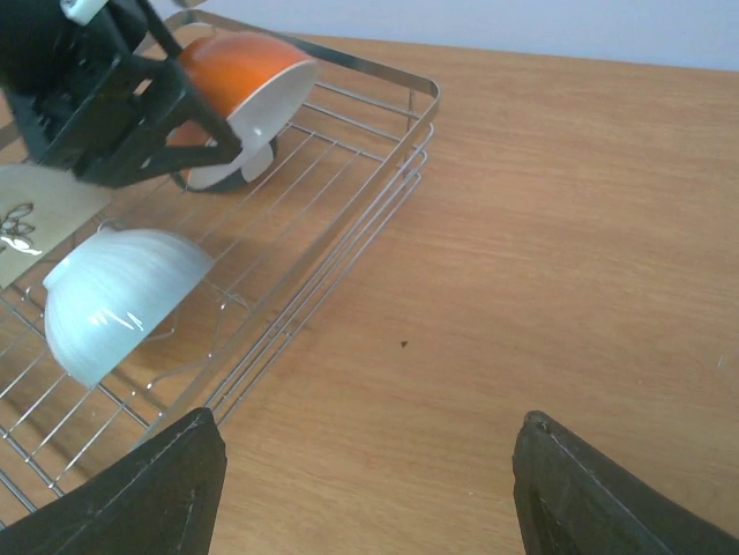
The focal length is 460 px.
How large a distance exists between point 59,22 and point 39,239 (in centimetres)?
18.3

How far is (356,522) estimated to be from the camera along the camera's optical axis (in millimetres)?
291

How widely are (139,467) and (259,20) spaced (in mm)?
690

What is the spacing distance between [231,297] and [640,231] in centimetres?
36.0

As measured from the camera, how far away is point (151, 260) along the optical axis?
272mm

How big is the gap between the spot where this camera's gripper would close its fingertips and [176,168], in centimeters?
19.8

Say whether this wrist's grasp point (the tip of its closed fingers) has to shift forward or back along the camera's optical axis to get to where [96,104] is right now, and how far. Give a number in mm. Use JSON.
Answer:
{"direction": "forward", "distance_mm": 86}

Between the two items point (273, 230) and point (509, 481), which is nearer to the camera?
point (509, 481)

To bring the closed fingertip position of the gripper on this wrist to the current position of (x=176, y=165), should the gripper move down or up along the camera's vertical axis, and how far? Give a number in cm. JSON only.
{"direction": "up", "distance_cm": 9.1}

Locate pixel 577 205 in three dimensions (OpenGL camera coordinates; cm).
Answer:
(19.4, 6.3, -41.5)

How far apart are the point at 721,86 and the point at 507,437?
1.506 ft

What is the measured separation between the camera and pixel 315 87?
55.4 cm

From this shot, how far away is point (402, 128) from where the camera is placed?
1.627 ft

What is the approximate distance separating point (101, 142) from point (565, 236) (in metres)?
0.35

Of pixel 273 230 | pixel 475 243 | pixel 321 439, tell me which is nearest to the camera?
pixel 321 439

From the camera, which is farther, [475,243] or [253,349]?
[475,243]

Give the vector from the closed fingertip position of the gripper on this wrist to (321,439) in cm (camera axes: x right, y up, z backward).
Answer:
(-3.2, -8.4, -22.6)

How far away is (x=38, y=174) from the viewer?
326mm

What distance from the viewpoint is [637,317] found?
349mm

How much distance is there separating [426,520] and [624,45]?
53.7 centimetres

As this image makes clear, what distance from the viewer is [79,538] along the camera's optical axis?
0.168 ft

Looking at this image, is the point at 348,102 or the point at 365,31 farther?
the point at 365,31

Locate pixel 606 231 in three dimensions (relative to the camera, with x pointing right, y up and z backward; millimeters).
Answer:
(211, 37, -395)

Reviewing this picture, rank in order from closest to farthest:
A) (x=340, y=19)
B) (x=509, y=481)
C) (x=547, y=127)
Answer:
(x=509, y=481), (x=547, y=127), (x=340, y=19)

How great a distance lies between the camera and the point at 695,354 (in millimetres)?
329

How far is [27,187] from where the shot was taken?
1.032ft

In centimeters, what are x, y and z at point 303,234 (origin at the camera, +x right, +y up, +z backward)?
(-5.9, 3.7, -42.7)
